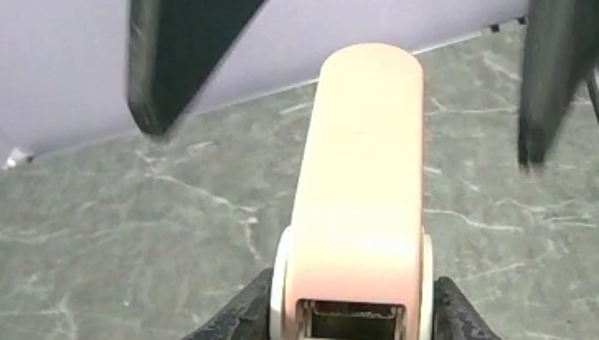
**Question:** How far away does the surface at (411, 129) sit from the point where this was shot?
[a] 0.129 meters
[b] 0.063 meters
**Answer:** a

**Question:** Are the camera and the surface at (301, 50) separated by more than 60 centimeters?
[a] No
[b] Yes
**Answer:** b

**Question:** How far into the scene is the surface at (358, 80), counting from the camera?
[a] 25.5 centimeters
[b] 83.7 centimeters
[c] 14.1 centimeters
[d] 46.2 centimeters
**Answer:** c

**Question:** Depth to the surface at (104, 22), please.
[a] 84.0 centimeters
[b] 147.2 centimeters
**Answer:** a

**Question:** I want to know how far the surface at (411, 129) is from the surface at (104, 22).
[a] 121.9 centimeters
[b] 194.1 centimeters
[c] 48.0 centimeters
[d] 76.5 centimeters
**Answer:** d

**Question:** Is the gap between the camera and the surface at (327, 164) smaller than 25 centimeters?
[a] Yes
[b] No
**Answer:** a

